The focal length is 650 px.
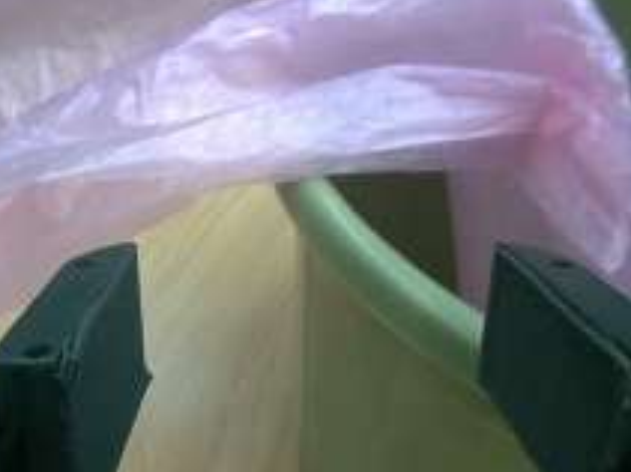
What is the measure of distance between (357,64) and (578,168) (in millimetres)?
55

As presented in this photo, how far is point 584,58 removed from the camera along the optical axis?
5.80 inches

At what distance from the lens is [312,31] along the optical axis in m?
0.159

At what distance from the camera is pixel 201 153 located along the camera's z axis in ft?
0.472

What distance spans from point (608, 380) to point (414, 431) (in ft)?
0.299

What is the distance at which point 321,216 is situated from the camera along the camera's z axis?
0.137m

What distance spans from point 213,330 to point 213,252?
0.066 meters

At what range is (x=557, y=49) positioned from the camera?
15.1cm

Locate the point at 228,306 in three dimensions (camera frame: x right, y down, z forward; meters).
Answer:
(-0.052, 0.042, 0.378)

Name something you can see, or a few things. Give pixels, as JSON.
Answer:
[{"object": "bag", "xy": [258, 91]}]

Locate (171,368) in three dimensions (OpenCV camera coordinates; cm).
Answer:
(-7.7, 7.1, 33.8)

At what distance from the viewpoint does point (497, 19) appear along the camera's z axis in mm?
156

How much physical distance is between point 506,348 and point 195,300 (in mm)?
300

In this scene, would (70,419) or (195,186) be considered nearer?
(70,419)

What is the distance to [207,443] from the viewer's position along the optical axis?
0.307m

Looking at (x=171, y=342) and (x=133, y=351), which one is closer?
(x=133, y=351)

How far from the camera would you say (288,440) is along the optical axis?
0.315 m

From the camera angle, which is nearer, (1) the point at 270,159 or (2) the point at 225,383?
(1) the point at 270,159
